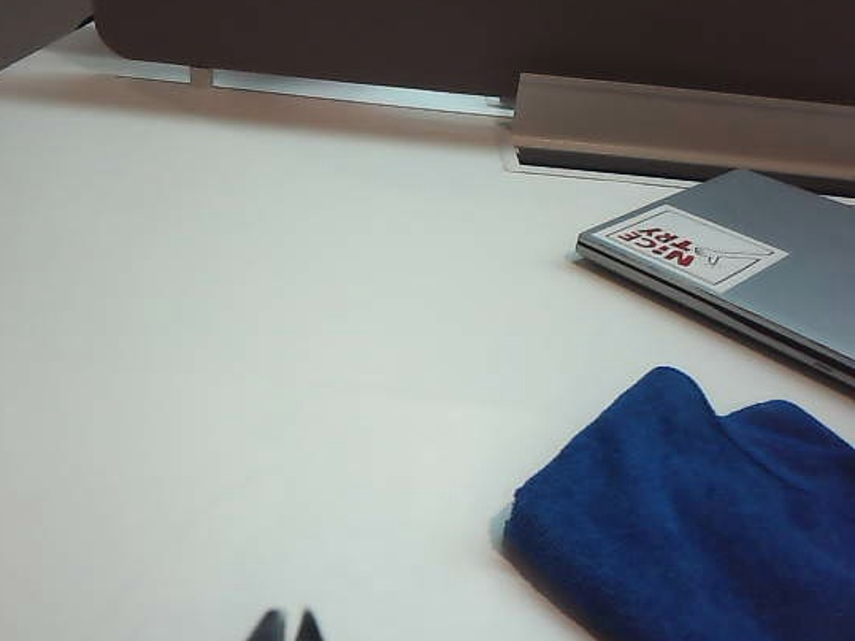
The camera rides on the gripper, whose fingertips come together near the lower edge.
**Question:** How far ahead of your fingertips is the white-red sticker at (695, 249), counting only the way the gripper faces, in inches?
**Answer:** 14.8 in

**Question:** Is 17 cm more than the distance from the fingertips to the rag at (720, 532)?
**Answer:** no

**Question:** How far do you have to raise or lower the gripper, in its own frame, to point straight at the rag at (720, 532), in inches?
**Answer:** 4.3 in down

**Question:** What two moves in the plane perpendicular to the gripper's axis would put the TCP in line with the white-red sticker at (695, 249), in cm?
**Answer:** 22.1 cm right, 8.9 cm down

